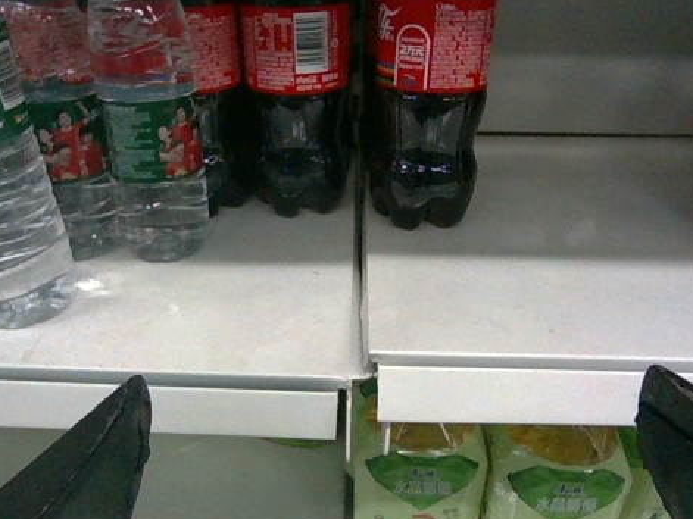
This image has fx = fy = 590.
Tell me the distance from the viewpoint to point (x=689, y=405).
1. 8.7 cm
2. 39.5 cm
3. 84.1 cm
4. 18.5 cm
1
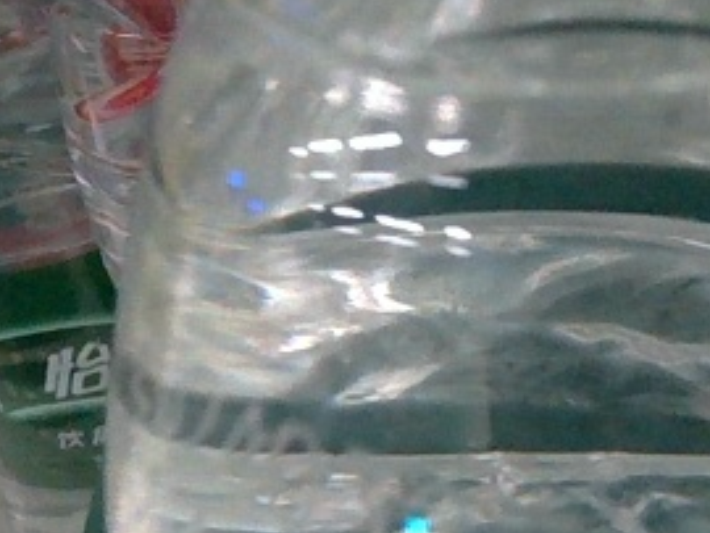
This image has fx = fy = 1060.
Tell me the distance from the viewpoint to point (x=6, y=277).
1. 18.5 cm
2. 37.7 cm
1
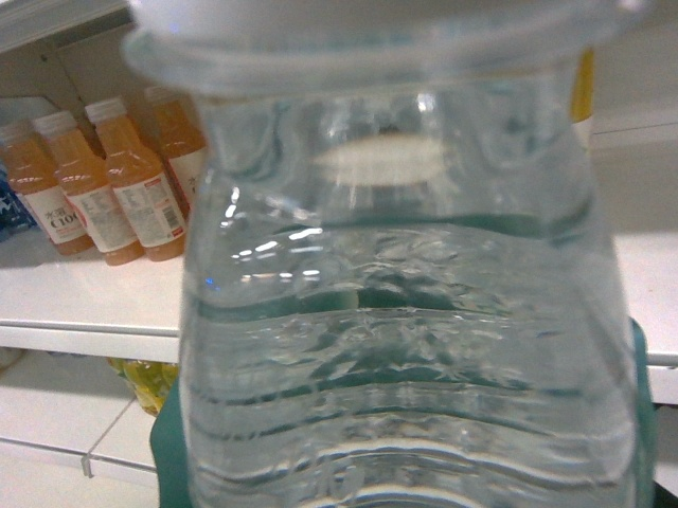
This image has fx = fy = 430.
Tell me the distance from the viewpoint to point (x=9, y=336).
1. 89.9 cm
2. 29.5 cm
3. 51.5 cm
3
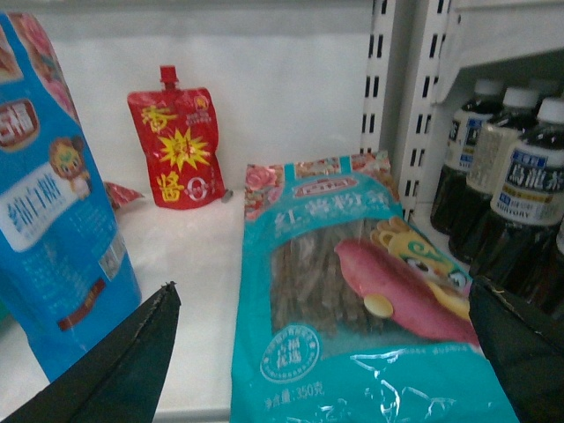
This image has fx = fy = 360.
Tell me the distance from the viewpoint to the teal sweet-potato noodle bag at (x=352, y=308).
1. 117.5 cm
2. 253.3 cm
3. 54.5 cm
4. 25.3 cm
4
